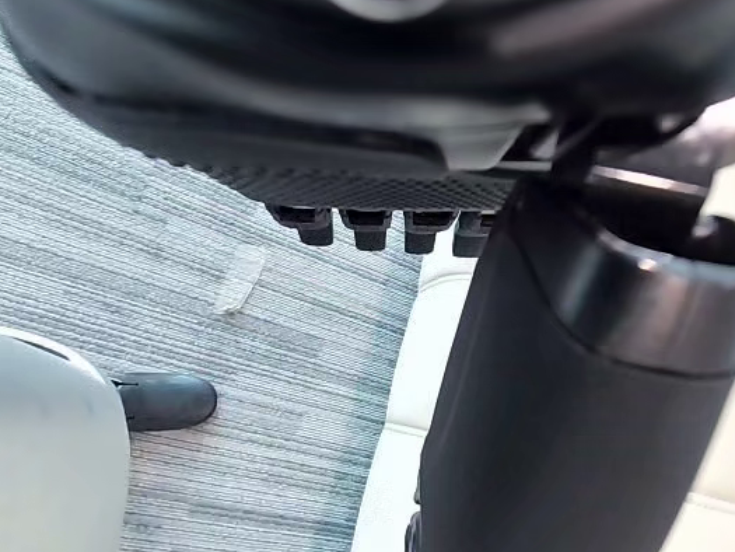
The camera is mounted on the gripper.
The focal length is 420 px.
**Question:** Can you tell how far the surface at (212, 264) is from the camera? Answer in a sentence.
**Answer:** The depth of the surface at (212, 264) is 63.9 centimeters.

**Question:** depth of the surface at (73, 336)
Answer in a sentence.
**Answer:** The z-distance from the camera to the surface at (73, 336) is 56.8 centimeters.

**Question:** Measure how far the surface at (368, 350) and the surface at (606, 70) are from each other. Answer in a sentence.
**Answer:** Between the surface at (368, 350) and the surface at (606, 70), the distance is 66.0 centimeters.

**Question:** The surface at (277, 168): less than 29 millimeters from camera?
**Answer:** no

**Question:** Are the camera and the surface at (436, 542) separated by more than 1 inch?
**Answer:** yes

